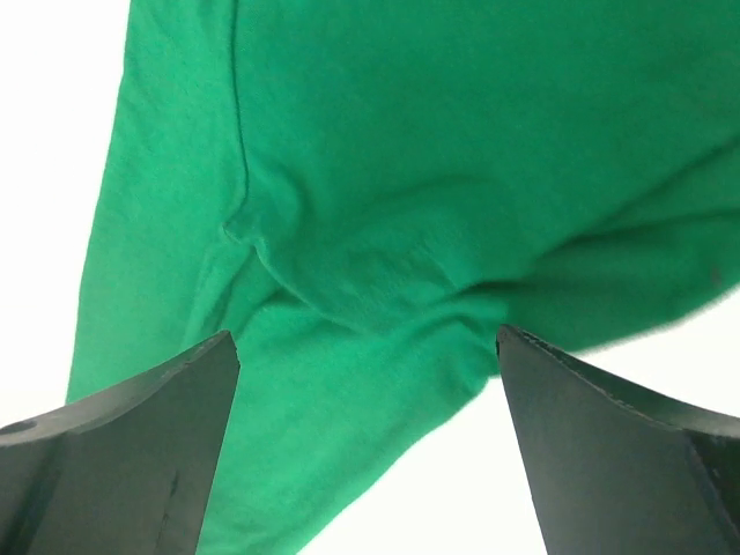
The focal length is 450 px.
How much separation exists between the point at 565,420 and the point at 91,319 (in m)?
0.298

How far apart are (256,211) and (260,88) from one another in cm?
4.7

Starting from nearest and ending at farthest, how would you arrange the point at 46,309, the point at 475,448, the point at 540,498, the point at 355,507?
the point at 540,498, the point at 475,448, the point at 355,507, the point at 46,309

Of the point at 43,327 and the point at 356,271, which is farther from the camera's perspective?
the point at 43,327

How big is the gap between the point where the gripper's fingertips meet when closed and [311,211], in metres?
0.055

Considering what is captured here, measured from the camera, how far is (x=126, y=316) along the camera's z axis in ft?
0.896

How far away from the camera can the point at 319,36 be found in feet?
0.534

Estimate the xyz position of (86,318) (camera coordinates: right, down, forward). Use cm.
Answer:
(-19.0, 2.6, 29.4)

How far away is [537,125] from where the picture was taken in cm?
13.7

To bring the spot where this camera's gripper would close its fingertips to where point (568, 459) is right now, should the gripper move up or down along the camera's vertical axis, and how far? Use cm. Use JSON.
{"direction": "down", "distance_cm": 2.2}

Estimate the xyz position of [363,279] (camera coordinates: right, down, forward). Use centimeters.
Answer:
(-0.3, 0.0, 16.3)

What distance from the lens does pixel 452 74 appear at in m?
0.145

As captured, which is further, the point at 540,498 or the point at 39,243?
the point at 39,243

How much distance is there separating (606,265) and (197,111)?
0.573 ft

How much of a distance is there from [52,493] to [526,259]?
0.427 feet

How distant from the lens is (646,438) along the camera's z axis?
0.068 metres

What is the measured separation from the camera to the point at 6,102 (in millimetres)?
254

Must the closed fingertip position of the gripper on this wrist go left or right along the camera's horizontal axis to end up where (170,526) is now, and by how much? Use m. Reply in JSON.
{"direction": "left", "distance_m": 0.043}

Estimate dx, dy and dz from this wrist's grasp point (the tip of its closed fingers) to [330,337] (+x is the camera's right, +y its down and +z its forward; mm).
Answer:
(-16, 6, 34)

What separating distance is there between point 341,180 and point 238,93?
0.058m

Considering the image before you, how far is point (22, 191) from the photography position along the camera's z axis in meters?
0.280

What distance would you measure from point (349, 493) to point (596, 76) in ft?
0.723

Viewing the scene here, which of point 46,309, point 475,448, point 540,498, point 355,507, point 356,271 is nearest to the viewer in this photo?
point 540,498

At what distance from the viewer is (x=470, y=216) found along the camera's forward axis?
0.483 feet

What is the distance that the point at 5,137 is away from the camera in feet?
0.874

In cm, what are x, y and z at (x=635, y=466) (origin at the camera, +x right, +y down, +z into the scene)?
(4.3, 3.0, 7.2)
